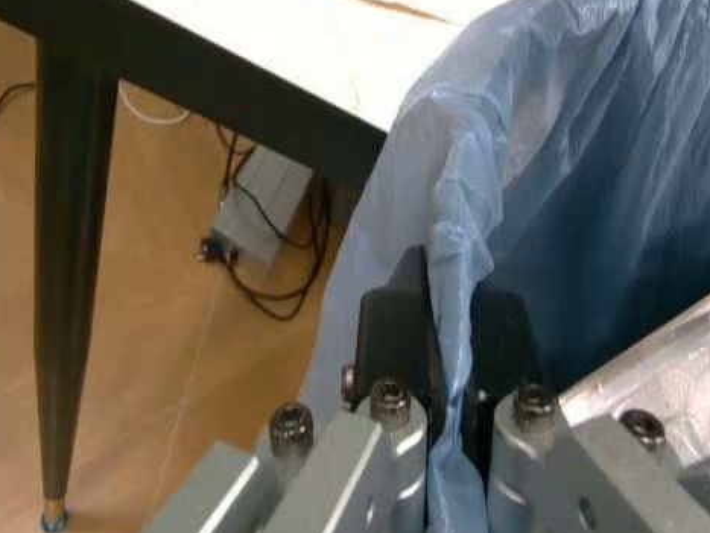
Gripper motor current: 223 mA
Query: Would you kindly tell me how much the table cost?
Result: I can't tell what the table cost from a photo.
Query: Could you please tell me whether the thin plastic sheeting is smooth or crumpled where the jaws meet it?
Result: It is crumpled and bunched up between the jaws.
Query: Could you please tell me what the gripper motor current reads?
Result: The gripper motor current reads 223 mA.
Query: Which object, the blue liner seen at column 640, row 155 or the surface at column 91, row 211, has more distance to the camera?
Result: surface at column 91, row 211
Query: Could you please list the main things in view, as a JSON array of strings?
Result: ["blue plastic bag or liner", "gripper with two jaws", "table with a dark frame and leg", "light grey box on the floor", "black cables", "brown floor"]
